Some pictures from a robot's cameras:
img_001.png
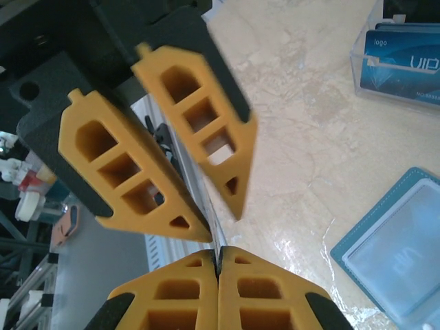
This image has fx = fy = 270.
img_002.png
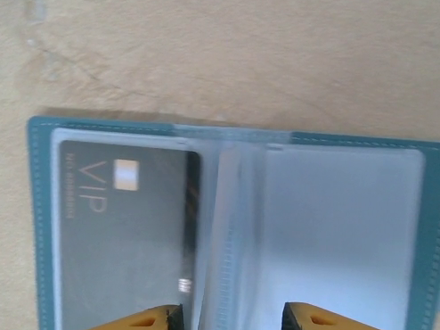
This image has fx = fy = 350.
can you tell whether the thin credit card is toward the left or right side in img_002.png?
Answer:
left
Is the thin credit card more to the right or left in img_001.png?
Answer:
right
